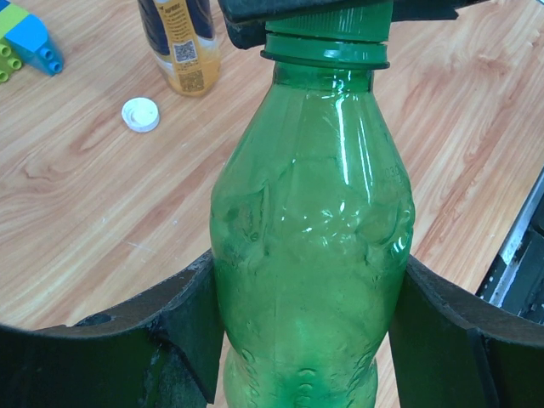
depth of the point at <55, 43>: 14.7 inches
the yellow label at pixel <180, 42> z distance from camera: 11.7 inches
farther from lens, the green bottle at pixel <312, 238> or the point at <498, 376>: The green bottle at pixel <312, 238>
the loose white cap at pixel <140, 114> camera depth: 13.6 inches
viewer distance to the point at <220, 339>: 4.9 inches
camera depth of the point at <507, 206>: 14.0 inches
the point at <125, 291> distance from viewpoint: 11.9 inches
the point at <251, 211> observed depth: 3.8 inches
